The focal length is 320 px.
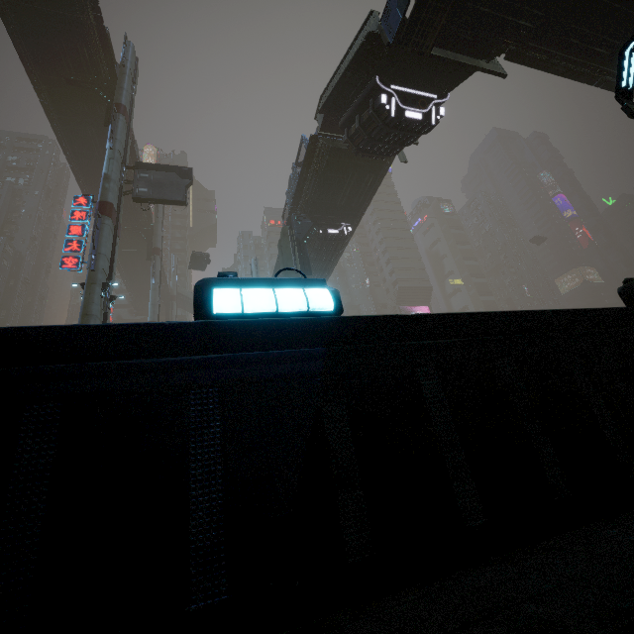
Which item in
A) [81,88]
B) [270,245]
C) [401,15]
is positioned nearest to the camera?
[401,15]

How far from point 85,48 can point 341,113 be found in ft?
64.8

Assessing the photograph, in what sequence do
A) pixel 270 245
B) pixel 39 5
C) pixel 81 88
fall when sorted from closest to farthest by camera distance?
pixel 39 5 → pixel 81 88 → pixel 270 245

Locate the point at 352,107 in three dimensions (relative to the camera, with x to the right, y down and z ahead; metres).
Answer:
(1.71, -10.19, 15.41)

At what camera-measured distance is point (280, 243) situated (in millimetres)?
21641

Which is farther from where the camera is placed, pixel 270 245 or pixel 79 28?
pixel 270 245

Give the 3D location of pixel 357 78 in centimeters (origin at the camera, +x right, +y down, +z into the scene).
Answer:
(176, -1043, 1388)

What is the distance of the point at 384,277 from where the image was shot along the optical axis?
249ft

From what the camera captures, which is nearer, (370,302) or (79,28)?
(79,28)

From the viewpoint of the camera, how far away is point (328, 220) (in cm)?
2292

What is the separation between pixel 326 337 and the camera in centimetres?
281

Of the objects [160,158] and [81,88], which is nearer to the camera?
[81,88]

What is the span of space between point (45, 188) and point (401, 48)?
81.7 m

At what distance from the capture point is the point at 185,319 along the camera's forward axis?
59125mm

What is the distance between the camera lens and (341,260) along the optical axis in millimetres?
75000

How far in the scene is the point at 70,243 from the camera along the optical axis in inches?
664

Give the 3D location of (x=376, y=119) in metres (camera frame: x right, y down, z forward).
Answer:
(2.66, -8.76, 14.05)

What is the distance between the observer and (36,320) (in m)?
60.7

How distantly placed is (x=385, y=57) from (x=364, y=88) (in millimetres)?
2060

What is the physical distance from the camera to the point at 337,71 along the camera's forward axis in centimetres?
1553

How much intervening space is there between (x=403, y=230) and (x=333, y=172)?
210ft

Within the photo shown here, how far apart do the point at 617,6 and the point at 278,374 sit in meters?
19.0

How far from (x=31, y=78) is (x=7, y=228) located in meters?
50.5
